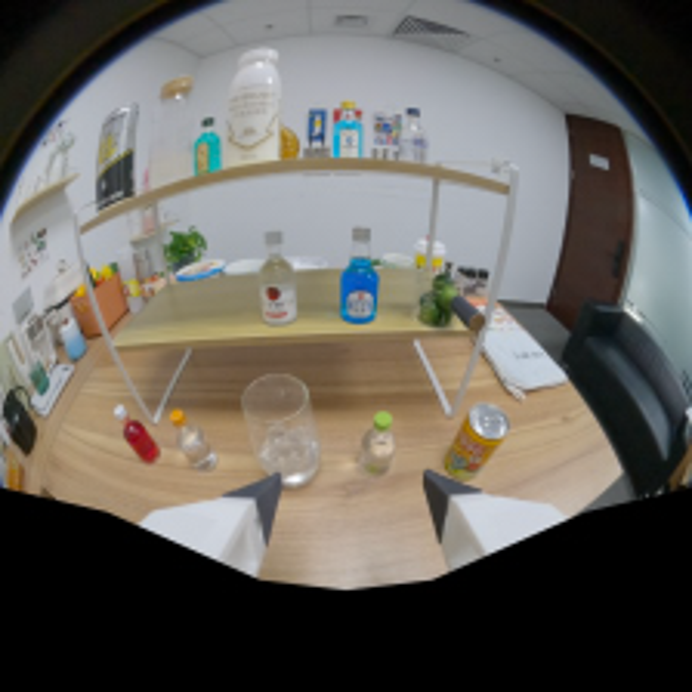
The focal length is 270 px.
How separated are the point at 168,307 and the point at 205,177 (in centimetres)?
23.3

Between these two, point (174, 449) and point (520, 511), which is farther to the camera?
point (174, 449)

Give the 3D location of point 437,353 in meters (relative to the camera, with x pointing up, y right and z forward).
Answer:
(-0.012, 0.179, 0.513)

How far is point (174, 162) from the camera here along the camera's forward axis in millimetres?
169

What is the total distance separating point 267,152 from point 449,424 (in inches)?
16.05

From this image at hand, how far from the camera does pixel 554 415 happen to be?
365 mm

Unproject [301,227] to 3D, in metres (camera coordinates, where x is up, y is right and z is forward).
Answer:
(0.910, -0.338, 1.872)

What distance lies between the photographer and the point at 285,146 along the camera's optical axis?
10.21 inches

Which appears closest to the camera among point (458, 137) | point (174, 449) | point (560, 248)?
point (174, 449)

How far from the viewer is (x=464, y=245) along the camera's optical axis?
205.4 cm

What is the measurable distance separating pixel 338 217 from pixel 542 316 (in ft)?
7.698

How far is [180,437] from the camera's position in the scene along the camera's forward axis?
262 millimetres

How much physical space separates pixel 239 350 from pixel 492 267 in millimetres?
2432

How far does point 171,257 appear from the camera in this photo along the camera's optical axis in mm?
1199

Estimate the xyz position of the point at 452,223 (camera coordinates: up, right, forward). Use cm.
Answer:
(102.3, 87.6, 193.7)

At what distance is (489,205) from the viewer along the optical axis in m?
1.840

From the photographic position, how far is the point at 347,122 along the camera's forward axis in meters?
0.242

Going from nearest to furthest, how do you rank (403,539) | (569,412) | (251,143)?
(251,143)
(403,539)
(569,412)

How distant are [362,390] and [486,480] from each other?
23.7 centimetres

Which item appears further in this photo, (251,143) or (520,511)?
(251,143)

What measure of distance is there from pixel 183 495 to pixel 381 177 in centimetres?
209.3

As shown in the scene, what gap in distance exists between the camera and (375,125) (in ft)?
4.718
